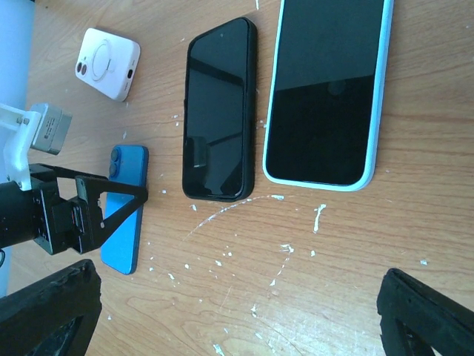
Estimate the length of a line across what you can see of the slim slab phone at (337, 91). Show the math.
Actual size ≈ 7.6 cm
Opposite edges: (272, 84), (382, 97)
Size in the image = √((382 − 272)² + (97 − 84)²) = 111 px
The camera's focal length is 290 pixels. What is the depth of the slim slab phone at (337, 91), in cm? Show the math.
Depth = focal length × actual size / size in the image = 290 × 7.6 / 111 = 19.9 cm
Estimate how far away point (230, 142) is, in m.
0.233
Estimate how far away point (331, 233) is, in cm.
19.0
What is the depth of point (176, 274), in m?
0.281
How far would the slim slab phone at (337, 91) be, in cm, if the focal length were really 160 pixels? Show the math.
Depth = focal length × actual size / size in the image = 160 × 7.6 / 111 = 11.0 cm
